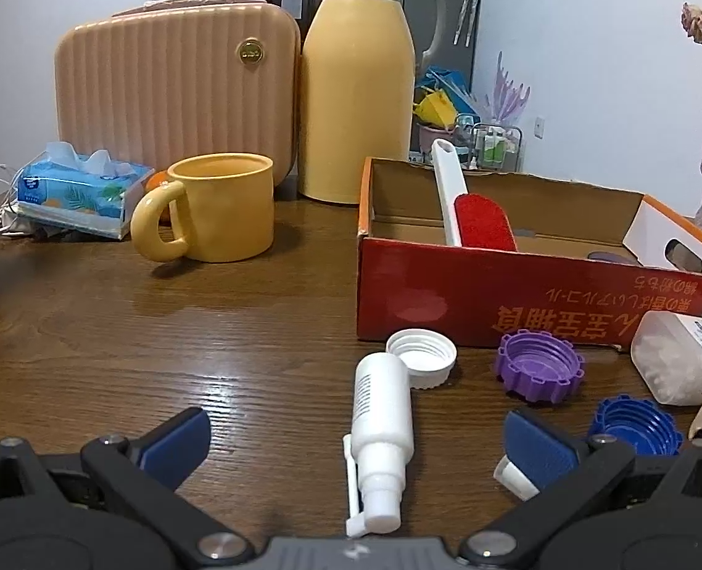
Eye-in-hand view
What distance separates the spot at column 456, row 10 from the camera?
Looks like 262.1 cm.

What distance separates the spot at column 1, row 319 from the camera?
Looks like 29.0 cm.

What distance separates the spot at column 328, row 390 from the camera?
Looks like 25.3 cm.

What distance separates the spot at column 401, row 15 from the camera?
Looks like 48.0 cm.

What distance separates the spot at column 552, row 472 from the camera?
Looks like 10.3 cm.

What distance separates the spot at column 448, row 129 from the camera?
Looks like 251.9 cm.

